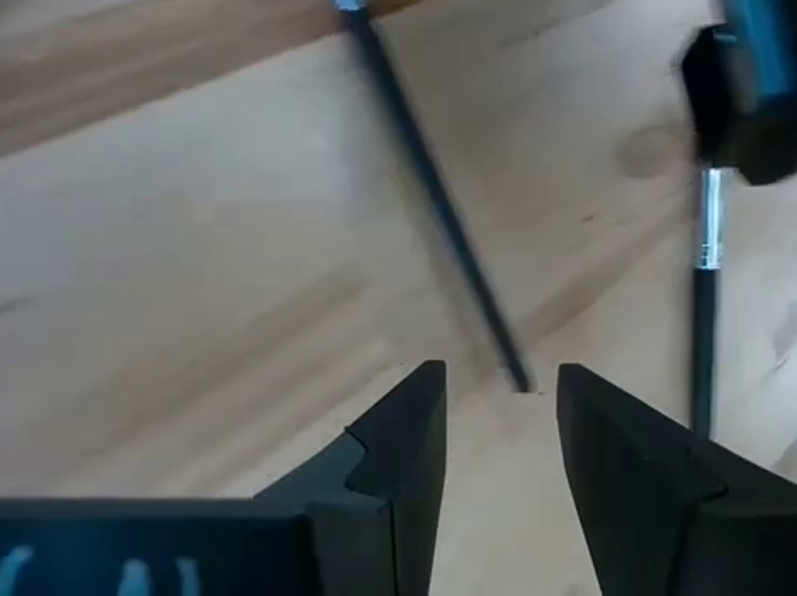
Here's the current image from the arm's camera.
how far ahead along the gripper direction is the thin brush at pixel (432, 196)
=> Approximately 4.6 centimetres
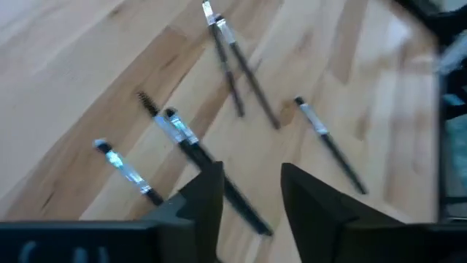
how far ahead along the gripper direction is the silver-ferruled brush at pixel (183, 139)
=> Approximately 9.1 centimetres
